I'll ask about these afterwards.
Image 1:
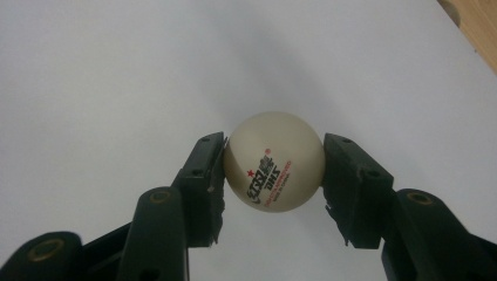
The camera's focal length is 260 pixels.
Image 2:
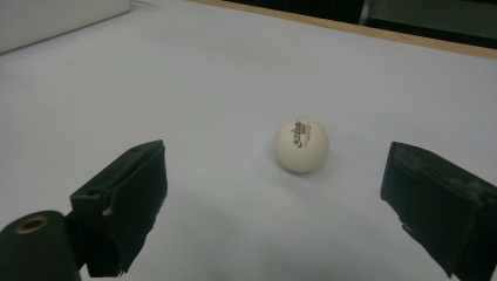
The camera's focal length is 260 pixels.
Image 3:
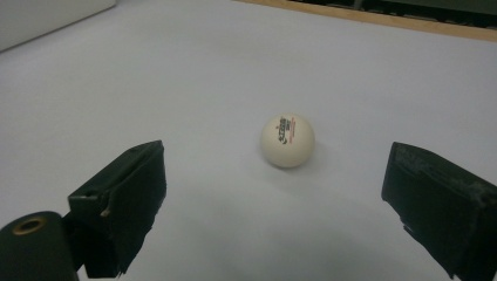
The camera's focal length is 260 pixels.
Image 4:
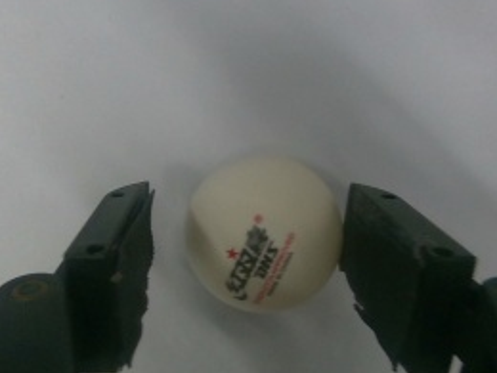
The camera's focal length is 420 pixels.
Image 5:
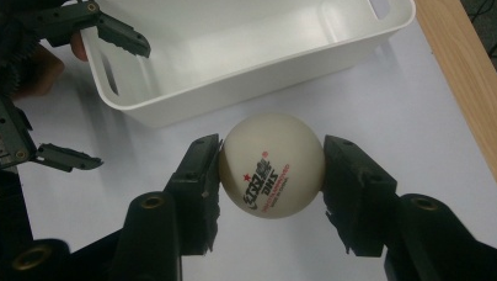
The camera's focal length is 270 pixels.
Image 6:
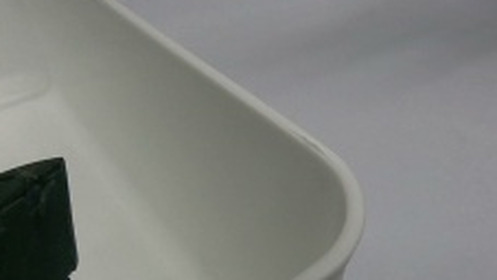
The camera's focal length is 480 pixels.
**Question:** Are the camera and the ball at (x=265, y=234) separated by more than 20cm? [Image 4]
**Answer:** Nope.

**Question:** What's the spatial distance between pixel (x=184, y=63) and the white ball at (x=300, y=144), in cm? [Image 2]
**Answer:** 22.0

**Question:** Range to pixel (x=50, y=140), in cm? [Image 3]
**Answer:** 23.0

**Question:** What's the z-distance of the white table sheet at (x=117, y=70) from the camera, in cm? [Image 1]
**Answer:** 23.2

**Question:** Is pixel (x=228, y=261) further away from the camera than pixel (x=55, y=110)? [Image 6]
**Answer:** Nope.

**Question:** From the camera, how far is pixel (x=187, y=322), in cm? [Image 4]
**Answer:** 12.6

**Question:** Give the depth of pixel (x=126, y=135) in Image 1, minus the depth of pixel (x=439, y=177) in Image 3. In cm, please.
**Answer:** 16.1

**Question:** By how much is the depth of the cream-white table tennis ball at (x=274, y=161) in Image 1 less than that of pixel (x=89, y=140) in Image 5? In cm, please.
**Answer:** 21.3

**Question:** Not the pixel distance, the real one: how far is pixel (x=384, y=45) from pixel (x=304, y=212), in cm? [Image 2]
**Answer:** 31.4

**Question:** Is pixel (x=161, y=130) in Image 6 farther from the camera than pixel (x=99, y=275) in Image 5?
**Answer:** Yep.

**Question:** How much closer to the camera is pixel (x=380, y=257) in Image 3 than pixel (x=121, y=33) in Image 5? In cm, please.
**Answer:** 4.3

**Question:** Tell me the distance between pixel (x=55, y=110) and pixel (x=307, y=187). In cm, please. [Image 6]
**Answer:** 21.8

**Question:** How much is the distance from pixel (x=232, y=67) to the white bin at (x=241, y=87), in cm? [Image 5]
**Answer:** 7.4

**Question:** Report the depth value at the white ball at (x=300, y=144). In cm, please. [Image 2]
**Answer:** 17.2

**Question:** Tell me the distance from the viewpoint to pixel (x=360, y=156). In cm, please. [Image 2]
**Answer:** 21.0

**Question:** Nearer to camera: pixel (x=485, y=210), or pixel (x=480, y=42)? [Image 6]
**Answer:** pixel (x=485, y=210)

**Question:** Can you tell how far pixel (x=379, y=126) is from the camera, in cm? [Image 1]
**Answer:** 26.0

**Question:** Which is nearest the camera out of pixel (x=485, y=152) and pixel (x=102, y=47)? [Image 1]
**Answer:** pixel (x=102, y=47)

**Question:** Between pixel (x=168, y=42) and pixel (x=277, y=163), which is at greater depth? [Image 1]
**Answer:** pixel (x=168, y=42)

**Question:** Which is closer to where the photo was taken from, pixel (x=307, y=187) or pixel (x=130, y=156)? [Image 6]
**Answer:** pixel (x=307, y=187)

